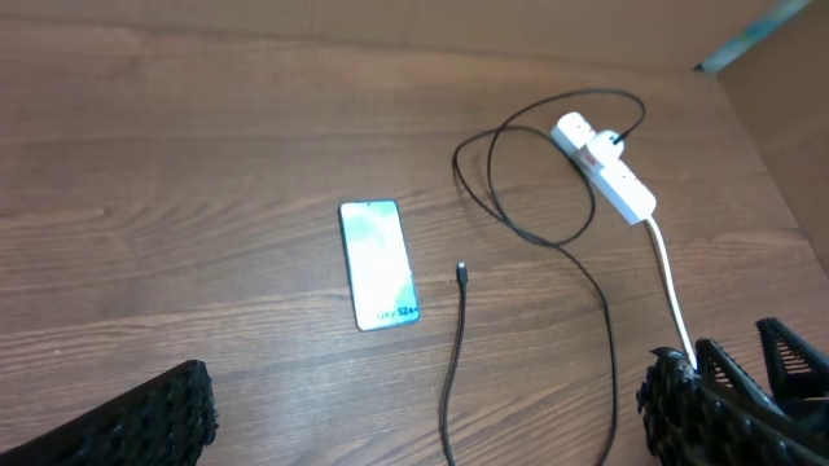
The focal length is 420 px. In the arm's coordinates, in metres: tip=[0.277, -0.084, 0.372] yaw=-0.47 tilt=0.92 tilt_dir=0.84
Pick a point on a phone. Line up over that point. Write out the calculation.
Phone: at (384, 293)
Going straight down, the gripper lands at: (290, 411)
Error right in the picture ≈ 0.090 m
Error up in the picture ≈ 0.131 m
Picture right, in the arm's axes = (cos(yaw), sin(yaw)) = (cos(-0.47), sin(-0.47)) = (0.892, -0.453)
Picture up, in the arm's axes = (-sin(yaw), cos(yaw)) = (0.453, 0.892)
Move = error right · picture right + error up · picture up = 0.090 · (0.892, -0.453) + 0.131 · (0.453, 0.892) = (0.140, 0.076) m
Target = tip + move = (0.277, -0.084) + (0.140, 0.076) = (0.417, -0.008) m
Distance to move = √(0.140² + 0.076²) = 0.159 m
Lined up before moving (within 0.02 m)? 0.159 ≥ 0.02, so no
